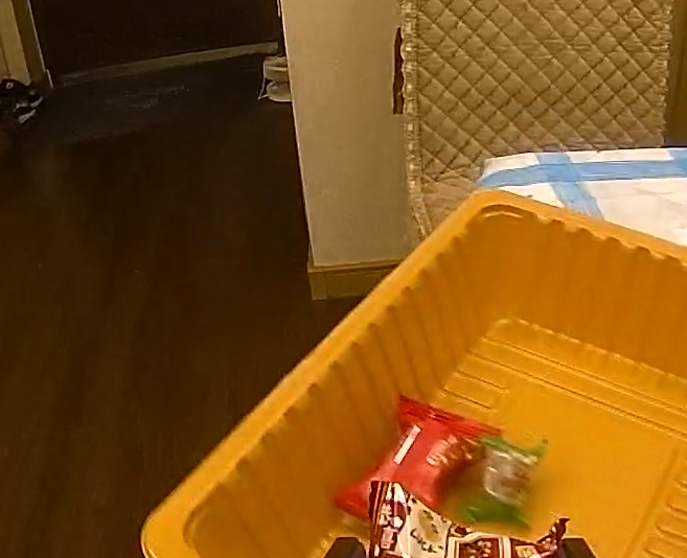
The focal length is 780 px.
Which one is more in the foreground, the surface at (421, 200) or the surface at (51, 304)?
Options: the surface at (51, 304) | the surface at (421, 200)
the surface at (421, 200)
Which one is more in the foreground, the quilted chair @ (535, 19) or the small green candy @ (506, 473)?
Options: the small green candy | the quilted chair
the small green candy
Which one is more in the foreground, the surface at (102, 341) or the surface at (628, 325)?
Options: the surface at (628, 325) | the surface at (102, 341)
the surface at (628, 325)
